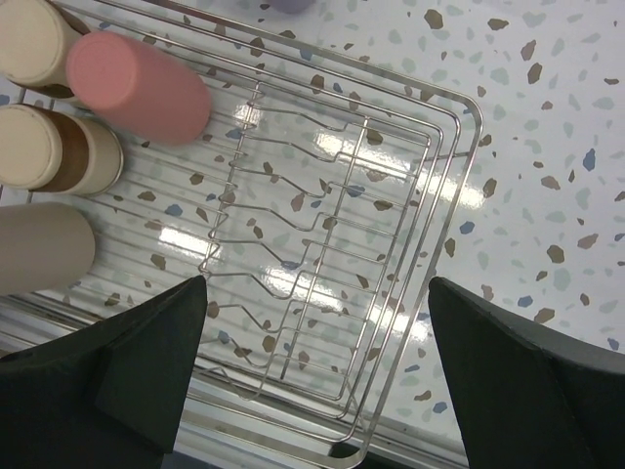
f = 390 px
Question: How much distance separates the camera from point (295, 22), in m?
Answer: 0.379 metres.

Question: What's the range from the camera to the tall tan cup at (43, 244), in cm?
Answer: 32.1 centimetres.

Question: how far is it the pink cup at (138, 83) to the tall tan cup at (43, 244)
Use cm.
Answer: 16.6 centimetres.

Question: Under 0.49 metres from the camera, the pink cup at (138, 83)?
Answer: Yes.

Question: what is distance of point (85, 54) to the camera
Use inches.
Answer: 10.1 inches.

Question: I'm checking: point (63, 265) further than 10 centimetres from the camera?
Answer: Yes.

